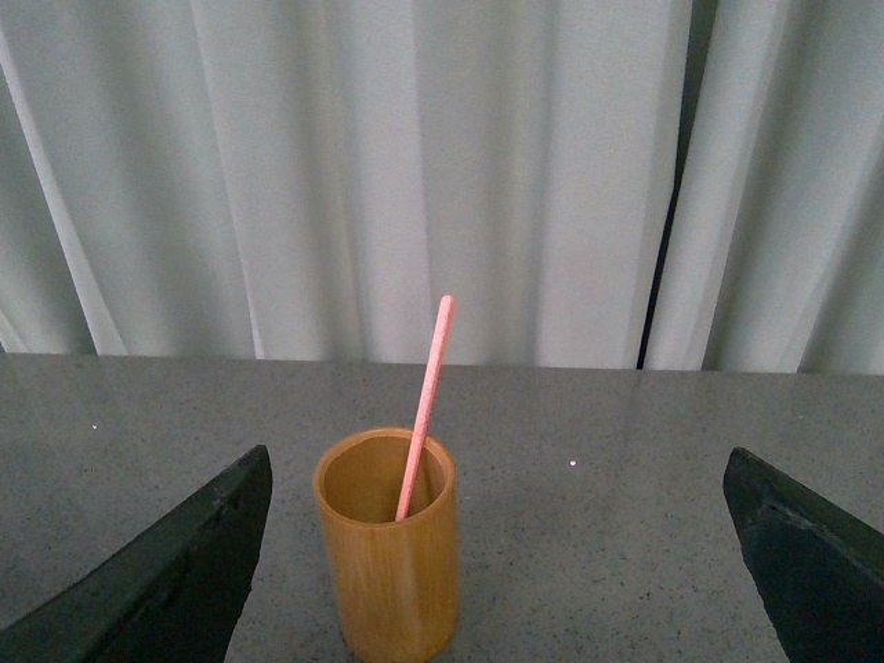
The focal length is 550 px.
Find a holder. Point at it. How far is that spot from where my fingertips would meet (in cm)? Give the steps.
Where the fingertips would meet: pixel (485, 462), depth ≈ 10.0 cm
Holder: pixel (390, 567), depth ≈ 29.4 cm
Ahead = object depth - fingertip depth = 29.4 - 10.0 = 19.4 cm
Right of the fingertips ≈ -3.6 cm
Down from the fingertips ≈ 10.0 cm
Total distance = √(ahead² + right² + down²) = √(19.4² + (-3.6)² + 10.0²) = 22.1 cm
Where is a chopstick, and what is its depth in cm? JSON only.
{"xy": [426, 401], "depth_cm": 33.2}
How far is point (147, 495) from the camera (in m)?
0.479
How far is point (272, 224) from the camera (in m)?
0.575
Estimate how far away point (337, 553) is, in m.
0.300
